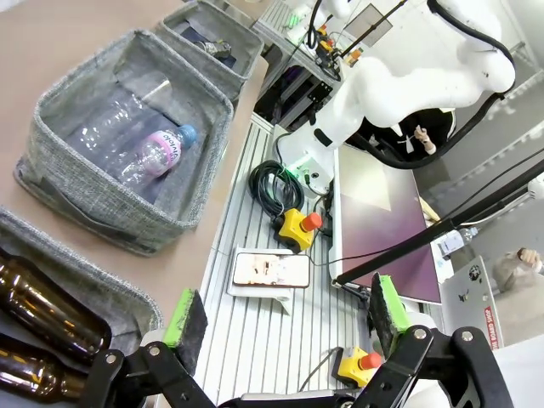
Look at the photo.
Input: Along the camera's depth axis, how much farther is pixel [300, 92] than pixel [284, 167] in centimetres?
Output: 130.7 centimeters
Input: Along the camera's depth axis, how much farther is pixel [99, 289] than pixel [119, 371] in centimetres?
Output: 20.2 centimeters
